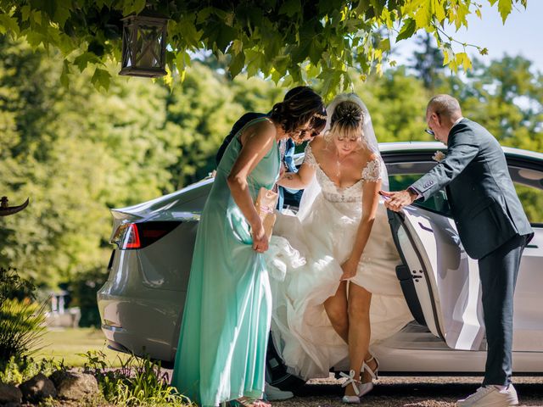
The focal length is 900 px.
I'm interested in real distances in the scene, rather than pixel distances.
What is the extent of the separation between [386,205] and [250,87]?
46914mm

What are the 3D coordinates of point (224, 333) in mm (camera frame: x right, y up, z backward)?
(-294, -814, -5613)

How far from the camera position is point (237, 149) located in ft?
18.6

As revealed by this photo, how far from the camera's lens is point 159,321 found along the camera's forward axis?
6336 mm

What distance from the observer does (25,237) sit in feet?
110

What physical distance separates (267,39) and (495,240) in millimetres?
2008

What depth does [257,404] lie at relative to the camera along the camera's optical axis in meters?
5.80

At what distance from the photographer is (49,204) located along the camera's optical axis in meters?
35.2

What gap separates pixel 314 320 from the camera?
665cm

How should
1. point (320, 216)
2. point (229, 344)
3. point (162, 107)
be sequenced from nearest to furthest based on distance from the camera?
point (229, 344) → point (320, 216) → point (162, 107)

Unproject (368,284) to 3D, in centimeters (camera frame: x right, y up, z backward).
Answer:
(70, -59, -651)

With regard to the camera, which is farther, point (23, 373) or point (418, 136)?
point (418, 136)

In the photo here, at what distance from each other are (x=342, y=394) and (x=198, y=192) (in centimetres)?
189

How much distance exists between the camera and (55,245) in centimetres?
3622

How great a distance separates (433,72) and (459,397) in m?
66.6

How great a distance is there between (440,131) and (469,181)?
1.49ft

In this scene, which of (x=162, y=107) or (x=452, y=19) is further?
(x=162, y=107)

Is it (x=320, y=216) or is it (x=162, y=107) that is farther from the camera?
(x=162, y=107)

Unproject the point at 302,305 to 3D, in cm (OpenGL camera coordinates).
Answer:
(22, -74, -647)

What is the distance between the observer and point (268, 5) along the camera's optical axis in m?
5.81

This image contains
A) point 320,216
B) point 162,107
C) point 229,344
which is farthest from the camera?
point 162,107

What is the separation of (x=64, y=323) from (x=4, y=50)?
505 inches

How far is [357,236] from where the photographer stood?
642cm
